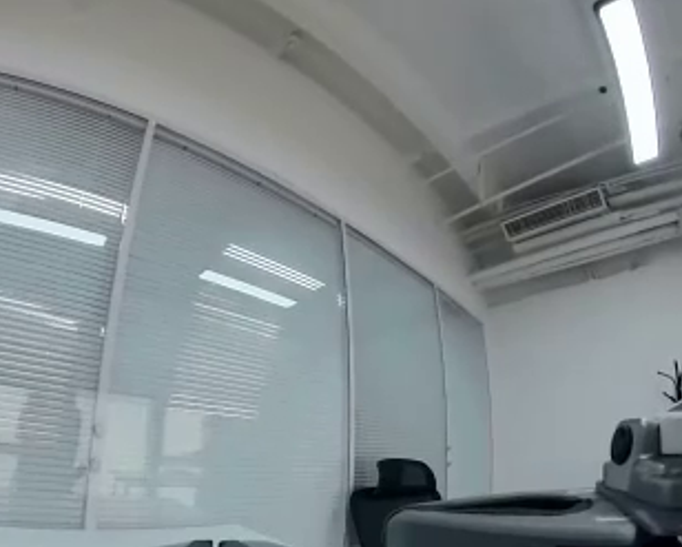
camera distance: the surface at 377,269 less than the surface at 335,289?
No

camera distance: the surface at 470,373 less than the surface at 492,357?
Yes

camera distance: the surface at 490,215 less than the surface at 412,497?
No

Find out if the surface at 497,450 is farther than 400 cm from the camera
No

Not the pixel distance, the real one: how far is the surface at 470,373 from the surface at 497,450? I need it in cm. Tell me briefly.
About 85 cm.

